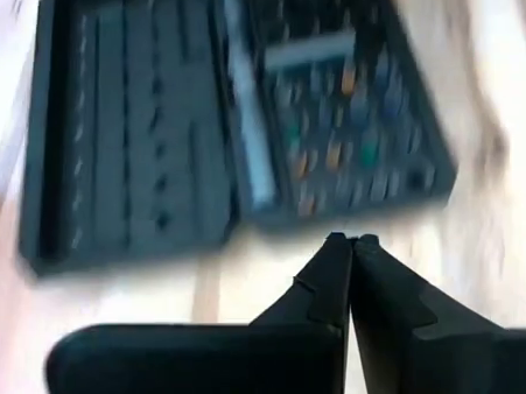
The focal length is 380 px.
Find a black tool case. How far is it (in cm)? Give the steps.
Pixel: (230, 107)
Opposite edges: (29, 134), (417, 73)
Apparent size = √((417 - 29)² + (134 - 73)²) = 393 px
Actual size ≈ 18.7 cm
Distance = focal length · actual size / apparent size = 380 · 18.7 / 393 = 18.1 cm
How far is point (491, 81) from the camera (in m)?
0.18
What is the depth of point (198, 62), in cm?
19.5
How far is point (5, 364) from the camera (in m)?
0.17
